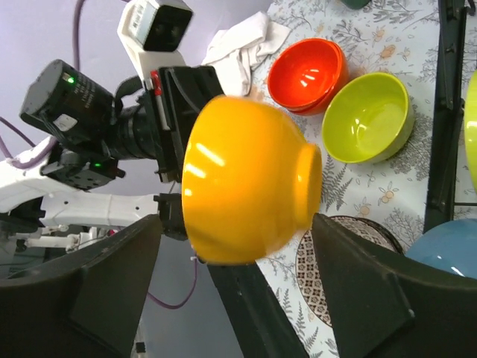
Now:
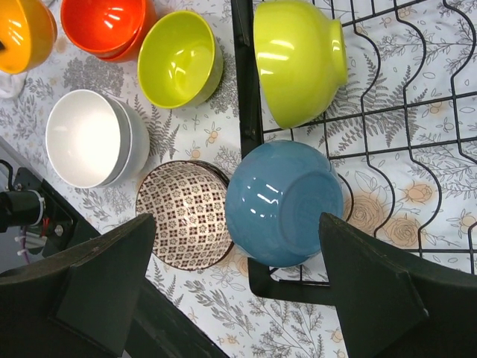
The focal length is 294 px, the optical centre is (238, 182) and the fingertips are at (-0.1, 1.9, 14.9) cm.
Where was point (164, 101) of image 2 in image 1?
[341, 154]
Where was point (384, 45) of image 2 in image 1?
out of view
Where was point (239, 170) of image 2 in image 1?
[421, 243]
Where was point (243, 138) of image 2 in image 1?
[429, 207]
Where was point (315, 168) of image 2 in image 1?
out of view
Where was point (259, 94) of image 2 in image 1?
[456, 161]
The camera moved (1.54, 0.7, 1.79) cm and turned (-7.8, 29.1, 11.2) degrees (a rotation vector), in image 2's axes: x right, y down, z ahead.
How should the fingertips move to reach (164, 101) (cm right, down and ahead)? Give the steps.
In image 1: (341, 154)
Lens distortion: small, but the point shifts too little to triangulate reliably
Depth ≈ 36.4 cm
Right of the camera ≈ -9.3 cm
Down from the camera ≈ -10.1 cm
Offset = (right, down, depth) - fingertips = (-9.3, -10.1, 36.4) - (-0.1, 1.9, 14.9) = (-9.2, -12.0, 21.5) cm
Is that point where the fingertips would close? no
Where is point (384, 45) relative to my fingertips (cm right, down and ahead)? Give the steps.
In image 1: out of view, so can't triangulate
Depth ≈ 28.4 cm
Right of the camera ≈ 14.3 cm
Down from the camera ≈ -13.4 cm
Offset = (right, down, depth) - fingertips = (14.3, -13.4, 28.4) - (-0.1, 1.9, 14.9) = (14.4, -15.3, 13.5) cm
Is that point where the fingertips would close? no
